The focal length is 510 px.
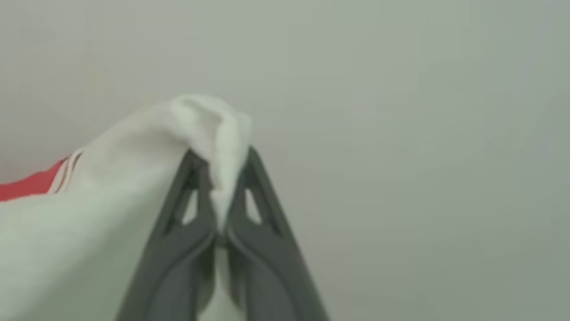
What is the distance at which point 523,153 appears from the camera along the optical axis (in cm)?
29.9

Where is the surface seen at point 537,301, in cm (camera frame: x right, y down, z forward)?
(15.8, 8.9, 34.5)

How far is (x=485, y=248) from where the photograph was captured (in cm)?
33.1

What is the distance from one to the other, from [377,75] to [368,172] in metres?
0.060

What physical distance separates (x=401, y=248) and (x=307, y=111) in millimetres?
111

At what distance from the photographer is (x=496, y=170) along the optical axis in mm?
304

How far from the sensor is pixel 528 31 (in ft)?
0.886

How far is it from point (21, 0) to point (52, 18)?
0.87 inches

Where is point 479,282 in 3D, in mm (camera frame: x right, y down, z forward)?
(122, 77, 344)

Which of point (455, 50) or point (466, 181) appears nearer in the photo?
point (455, 50)

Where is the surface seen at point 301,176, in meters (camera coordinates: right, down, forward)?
(0.010, 0.009, 0.314)

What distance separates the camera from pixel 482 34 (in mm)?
272

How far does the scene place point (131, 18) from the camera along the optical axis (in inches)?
10.93

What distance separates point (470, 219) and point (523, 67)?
0.313 ft

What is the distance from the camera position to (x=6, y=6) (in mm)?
285

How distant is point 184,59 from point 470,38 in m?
0.154

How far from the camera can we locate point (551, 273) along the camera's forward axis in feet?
1.096

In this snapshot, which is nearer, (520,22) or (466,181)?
(520,22)

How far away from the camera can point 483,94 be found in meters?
0.285

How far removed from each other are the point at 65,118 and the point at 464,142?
246 millimetres
